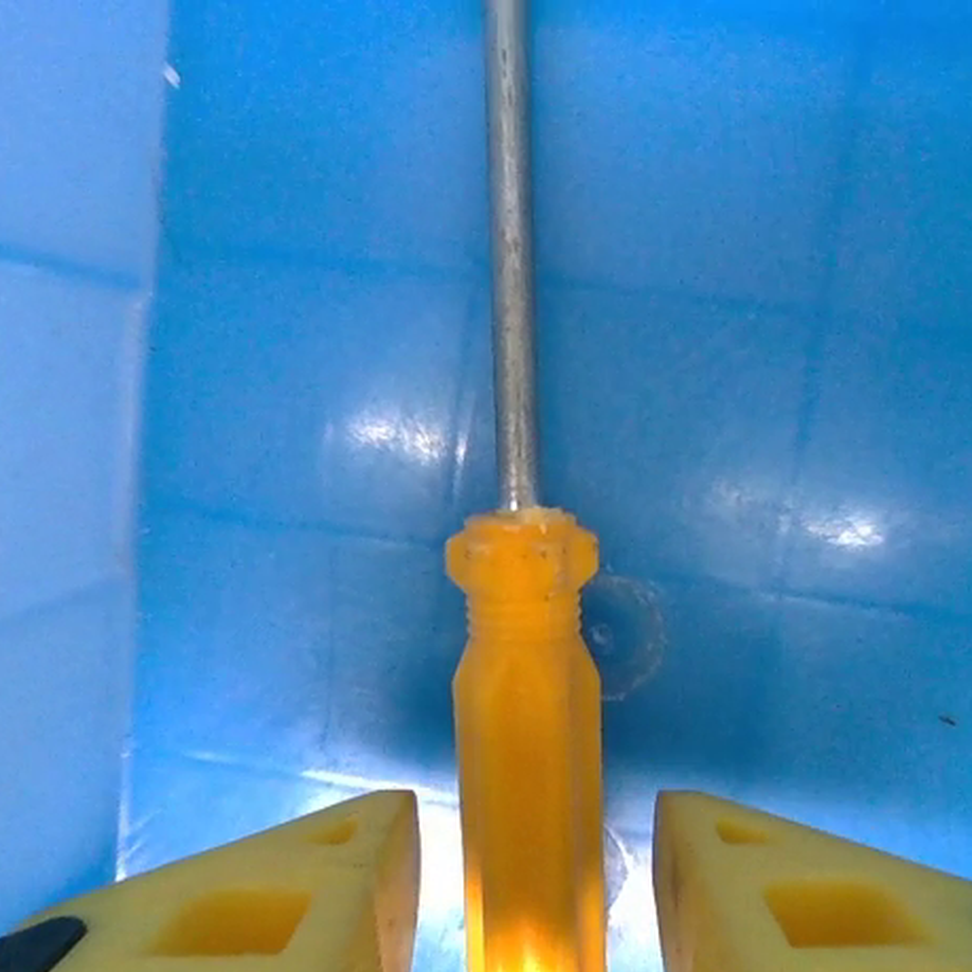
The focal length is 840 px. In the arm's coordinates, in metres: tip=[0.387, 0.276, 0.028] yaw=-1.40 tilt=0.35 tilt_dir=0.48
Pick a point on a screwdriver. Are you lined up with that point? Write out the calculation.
Screwdriver: at (530, 699)
Going straight down, the gripper lands at: (537, 832)
Gap right in the picture ≈ 0.000 m
Gap up in the picture ≈ 0.015 m
Picture right, in the arm's axes = (cos(yaw), sin(yaw)) = (cos(-1.40), sin(-1.40)) = (0.170, -0.985)
Picture up, in the arm's axes = (-sin(yaw), cos(yaw)) = (0.985, 0.170)
Move = gap right × picture right + gap up × picture up = 0.000 × (0.170, -0.985) + 0.015 × (0.985, 0.170) = (0.015, 0.003) m
New position = tip + move = (0.387, 0.276) + (0.015, 0.003) = (0.402, 0.279) m
Distance to move = √(0.015² + 0.003²) = 0.015 m
Lined up (within 0.02 m)? 0.015 < 0.02, so yes
